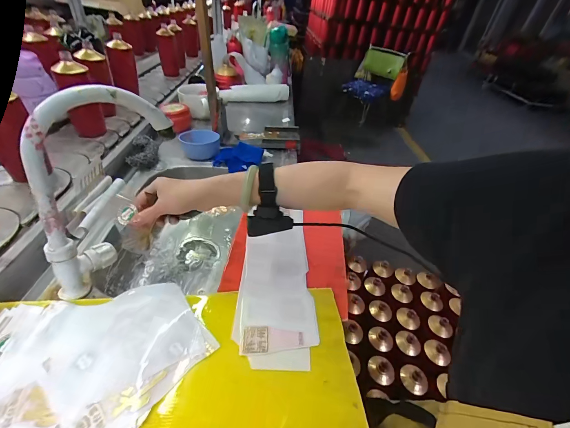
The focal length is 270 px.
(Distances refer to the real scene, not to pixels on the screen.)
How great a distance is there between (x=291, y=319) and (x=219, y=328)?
4.15 inches

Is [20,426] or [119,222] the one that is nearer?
[20,426]

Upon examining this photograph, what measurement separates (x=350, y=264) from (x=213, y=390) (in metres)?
0.83

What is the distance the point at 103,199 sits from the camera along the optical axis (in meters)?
0.59

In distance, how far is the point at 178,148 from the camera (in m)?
0.74

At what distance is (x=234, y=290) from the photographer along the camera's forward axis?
435mm

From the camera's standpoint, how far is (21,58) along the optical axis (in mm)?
687

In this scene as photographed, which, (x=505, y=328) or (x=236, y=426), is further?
(x=505, y=328)

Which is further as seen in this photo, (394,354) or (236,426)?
(394,354)

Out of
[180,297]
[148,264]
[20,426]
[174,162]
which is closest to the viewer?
[20,426]

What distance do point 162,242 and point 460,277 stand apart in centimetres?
56.1

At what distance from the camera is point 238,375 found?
1.128 ft

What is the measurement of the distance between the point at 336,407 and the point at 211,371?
0.16 m

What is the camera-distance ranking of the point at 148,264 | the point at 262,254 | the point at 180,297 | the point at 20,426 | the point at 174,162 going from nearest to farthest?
the point at 20,426 → the point at 180,297 → the point at 262,254 → the point at 148,264 → the point at 174,162

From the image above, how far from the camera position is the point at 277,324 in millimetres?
397

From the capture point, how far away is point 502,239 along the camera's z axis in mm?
328

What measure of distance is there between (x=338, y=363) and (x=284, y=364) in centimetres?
7.2

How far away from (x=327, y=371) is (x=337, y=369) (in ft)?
0.05

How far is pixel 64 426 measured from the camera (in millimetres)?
296

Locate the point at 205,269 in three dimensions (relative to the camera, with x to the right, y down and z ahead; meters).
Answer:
(-0.164, 0.114, 0.559)

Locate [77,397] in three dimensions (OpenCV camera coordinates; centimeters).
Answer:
(-24.0, 21.3, 31.4)

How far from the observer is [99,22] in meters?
1.54

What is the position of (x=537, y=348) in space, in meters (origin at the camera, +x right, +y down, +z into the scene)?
(0.298, 0.159, 0.322)
